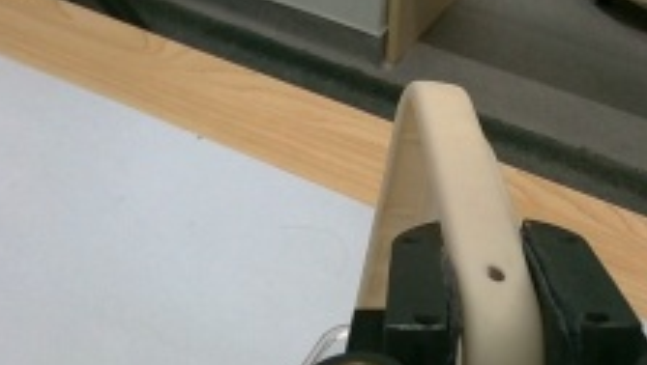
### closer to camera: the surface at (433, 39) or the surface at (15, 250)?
surface at (15, 250)

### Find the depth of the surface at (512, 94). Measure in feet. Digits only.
5.0

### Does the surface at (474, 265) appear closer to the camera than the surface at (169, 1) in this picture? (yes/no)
yes

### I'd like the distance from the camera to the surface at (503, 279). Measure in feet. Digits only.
0.3

